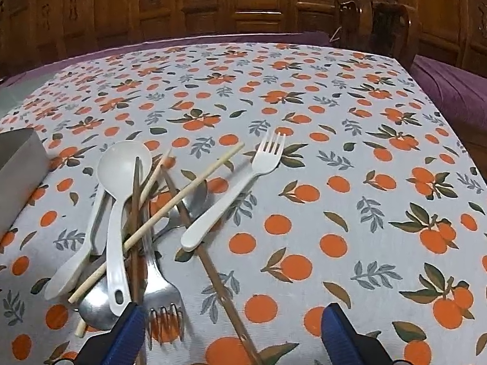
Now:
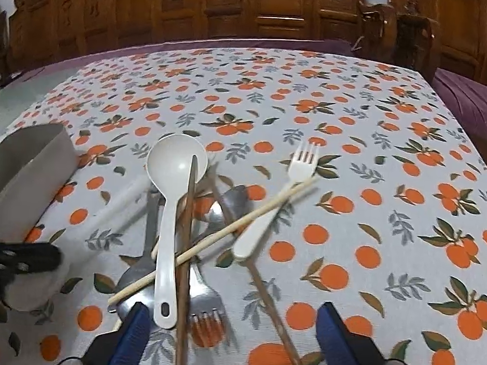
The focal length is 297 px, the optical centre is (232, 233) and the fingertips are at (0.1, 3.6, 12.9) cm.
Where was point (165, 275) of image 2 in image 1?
[118, 270]
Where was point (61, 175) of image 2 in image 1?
[33, 179]
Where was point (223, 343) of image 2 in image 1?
[181, 338]
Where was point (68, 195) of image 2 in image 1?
[40, 198]
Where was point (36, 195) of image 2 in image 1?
[9, 200]
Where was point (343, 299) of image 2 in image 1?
[306, 290]
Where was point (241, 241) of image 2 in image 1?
[189, 233]
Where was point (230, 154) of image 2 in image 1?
[194, 149]
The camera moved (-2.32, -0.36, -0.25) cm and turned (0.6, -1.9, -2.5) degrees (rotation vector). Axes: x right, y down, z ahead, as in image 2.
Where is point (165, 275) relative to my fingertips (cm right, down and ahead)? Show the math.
Match in image 1: (118, 270)
Lens distortion: too large to triangulate
Estimated depth ≈ 19.0 cm
Right of the camera = (x - centre x) * depth / focal length = (165 - 232) * 19.0 / 297 = -4.3 cm
Down from the camera = (y - centre y) * depth / focal length = (275 - 233) * 19.0 / 297 = 2.7 cm
Offset = (right, down, depth) - fingertips = (-4.3, 2.7, 19.0) - (0.1, 3.6, 12.9) = (-4.4, -0.9, 6.1) cm
Would the fingertips close on that exact spot? no
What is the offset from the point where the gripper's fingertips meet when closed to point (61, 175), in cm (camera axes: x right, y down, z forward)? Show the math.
Match in image 1: (33, 179)
Lens distortion: too large to triangulate
Estimated depth ≈ 28.8 cm
Right of the camera ≈ -19.2 cm
Down from the camera ≈ -6.5 cm
Offset = (right, down, depth) - fingertips = (-19.2, -6.5, 28.8) - (0.1, 3.6, 12.9) = (-19.3, -10.1, 15.9) cm
Would the fingertips close on that exact spot? no
